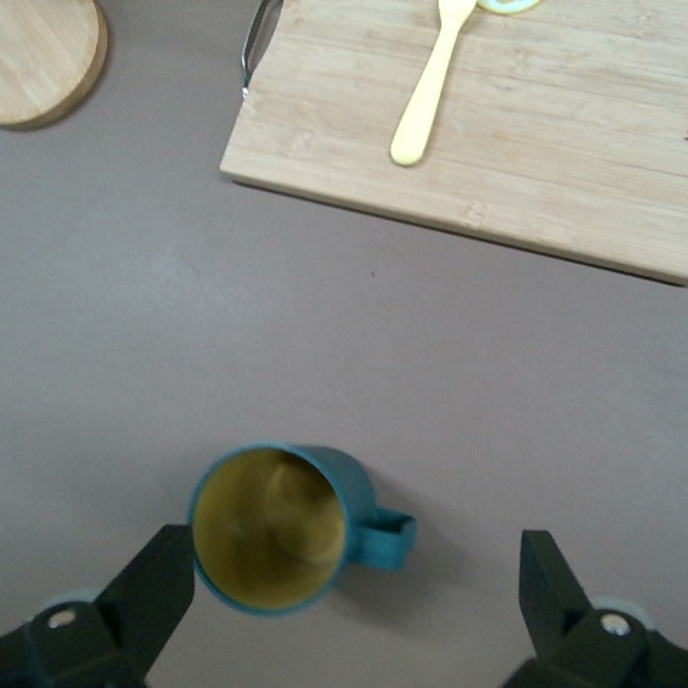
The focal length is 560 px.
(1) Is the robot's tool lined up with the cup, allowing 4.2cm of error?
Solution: nope
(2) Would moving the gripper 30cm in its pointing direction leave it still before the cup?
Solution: nope
